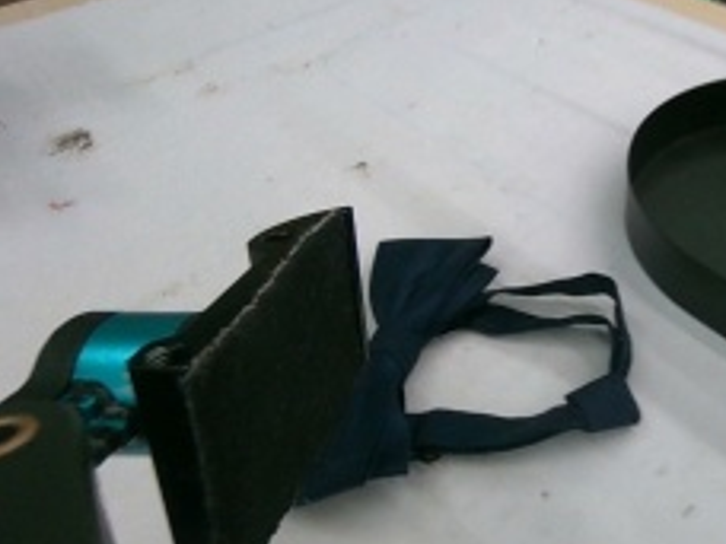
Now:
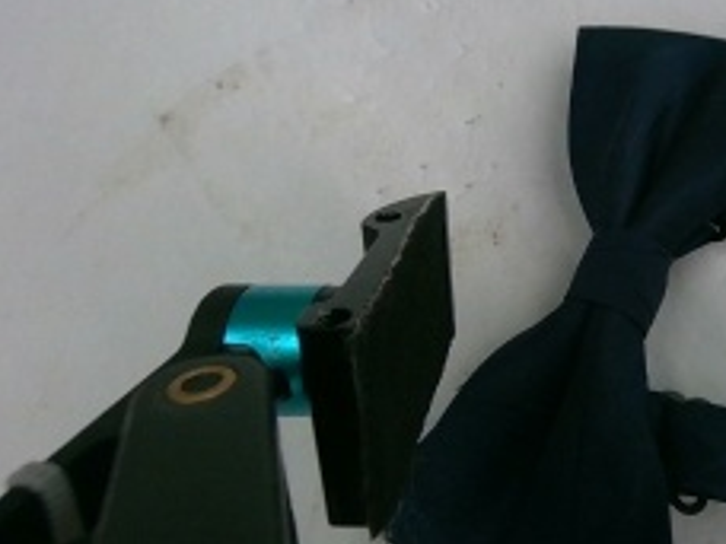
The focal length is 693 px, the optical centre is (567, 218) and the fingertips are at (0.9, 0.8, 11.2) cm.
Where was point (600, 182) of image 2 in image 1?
[383, 302]
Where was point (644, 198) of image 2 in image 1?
[407, 308]
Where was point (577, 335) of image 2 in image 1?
[369, 374]
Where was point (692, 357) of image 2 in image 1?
[438, 395]
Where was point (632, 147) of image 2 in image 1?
[403, 287]
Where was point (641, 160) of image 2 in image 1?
[407, 294]
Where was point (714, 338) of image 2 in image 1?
[452, 384]
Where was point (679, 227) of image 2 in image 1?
[425, 318]
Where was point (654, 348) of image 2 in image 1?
[416, 392]
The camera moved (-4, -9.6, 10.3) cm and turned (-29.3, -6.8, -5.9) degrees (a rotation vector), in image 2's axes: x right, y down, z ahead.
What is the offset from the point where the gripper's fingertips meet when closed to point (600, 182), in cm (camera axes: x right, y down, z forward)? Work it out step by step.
Same point in image 1: (383, 302)
Lens distortion: small
With the camera's turn undone = (383, 302) rotated by (29.3, 6.8, 5.9) degrees = (471, -82)
Parallax in y = -82 − 182 = -264 px
Pixels from centre = -82 − 218 = -300 px
Depth = (focal length × move down − pixels from centre × move ahead) ÷ parallax = (693 × (-9.6) − (-300) × 10.3) ÷ (-264) = (-6652.8 − (-3090)) ÷ (-264) = -3562.8 ÷ (-264) = 13.5 cm
Right of the camera = (x − centre x) × depth ÷ focal length = (600 − 567) × 13.5 ÷ 693 = 0.6 cm
Down from the camera = (y − centre y) × depth ÷ focal length = (182 − 218) × 13.5 ÷ 693 = -0.7 cm
From the fingertips = (right, down, depth) − fingertips = (0.6, -0.7, 13.5) − (0.9, 0.8, 11.2) = (-0.3, -1.5, 2.3) cm
Between the fingers? no
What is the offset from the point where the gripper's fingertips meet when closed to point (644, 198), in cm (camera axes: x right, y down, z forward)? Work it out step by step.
Same point in image 1: (407, 308)
Lens distortion: small
With the camera's turn undone = (407, 308) rotated by (29.3, 6.8, 5.9) degrees = (495, -73)
Parallax in y = -73 − 198 = -271 px
Pixels from centre = -73 − 218 = -291 px
Depth = (focal length × move down − pixels from centre × move ahead) ÷ parallax = (693 × (-9.6) − (-291) × 10.3) ÷ (-271) = (-6652.8 − (-2997.3)) ÷ (-271) = -3655.5 ÷ (-271) = 13.5 cm
Right of the camera = (x − centre x) × depth ÷ focal length = (644 − 567) × 13.5 ÷ 693 = 1.5 cm
Down from the camera = (y − centre y) × depth ÷ focal length = (198 − 218) × 13.5 ÷ 693 = -0.4 cm
From the fingertips = (right, down, depth) − fingertips = (1.5, -0.4, 13.5) − (0.9, 0.8, 11.2) = (0.6, -1.2, 2.3) cm
Between the fingers? no
